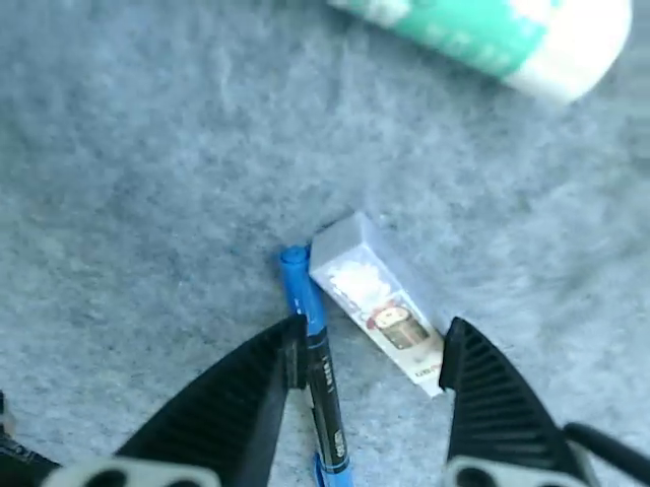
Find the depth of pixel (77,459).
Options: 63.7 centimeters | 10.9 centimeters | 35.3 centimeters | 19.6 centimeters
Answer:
19.6 centimeters
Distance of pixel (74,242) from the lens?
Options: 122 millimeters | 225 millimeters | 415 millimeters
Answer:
122 millimeters
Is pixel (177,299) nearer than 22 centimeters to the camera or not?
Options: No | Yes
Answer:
Yes
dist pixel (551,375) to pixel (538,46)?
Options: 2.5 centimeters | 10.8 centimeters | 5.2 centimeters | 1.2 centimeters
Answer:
10.8 centimeters
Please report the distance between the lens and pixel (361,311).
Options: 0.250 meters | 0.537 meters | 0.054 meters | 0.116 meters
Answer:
0.116 meters
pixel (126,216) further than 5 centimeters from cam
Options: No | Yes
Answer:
Yes
